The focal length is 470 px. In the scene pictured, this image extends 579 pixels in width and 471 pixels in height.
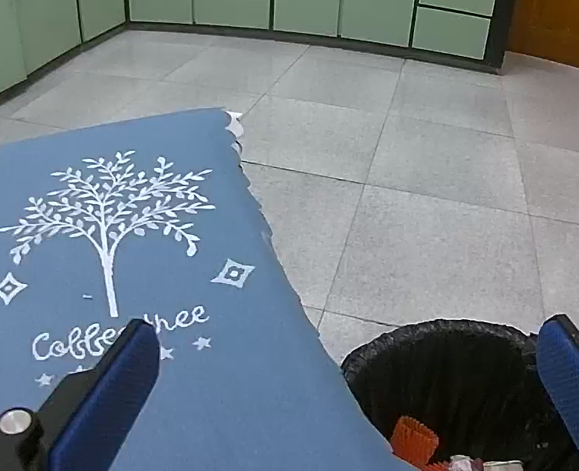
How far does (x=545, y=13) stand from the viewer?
2174 millimetres

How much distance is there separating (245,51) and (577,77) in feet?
5.925

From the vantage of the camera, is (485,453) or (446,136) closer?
(485,453)

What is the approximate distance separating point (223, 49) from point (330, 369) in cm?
217.2

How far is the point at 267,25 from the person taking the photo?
2255 mm

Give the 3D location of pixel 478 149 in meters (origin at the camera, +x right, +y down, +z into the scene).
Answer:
(0.641, -0.288, 1.486)

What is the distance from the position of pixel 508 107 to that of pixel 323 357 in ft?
5.920

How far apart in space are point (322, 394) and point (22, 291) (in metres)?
0.242

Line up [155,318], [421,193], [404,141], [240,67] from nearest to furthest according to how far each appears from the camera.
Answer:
[155,318]
[421,193]
[404,141]
[240,67]

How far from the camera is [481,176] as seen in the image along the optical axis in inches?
53.50

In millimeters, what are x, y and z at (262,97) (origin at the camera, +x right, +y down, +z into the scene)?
(-109, -524, 1751)

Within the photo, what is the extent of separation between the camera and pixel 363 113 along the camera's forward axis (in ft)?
5.432

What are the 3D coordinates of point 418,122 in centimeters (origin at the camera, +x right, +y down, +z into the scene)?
(46.3, -40.6, 161.8)

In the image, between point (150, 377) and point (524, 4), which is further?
point (524, 4)

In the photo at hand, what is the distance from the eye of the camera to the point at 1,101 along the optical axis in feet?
5.795

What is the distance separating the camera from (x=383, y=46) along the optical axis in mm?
2135

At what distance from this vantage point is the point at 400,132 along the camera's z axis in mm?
1559

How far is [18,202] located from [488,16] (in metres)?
2.116

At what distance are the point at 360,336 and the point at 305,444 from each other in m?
0.690

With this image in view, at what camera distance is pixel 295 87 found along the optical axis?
6.001ft

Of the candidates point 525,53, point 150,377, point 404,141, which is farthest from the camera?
point 525,53

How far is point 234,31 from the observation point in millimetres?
2337

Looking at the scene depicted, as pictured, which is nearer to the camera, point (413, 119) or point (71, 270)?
point (71, 270)
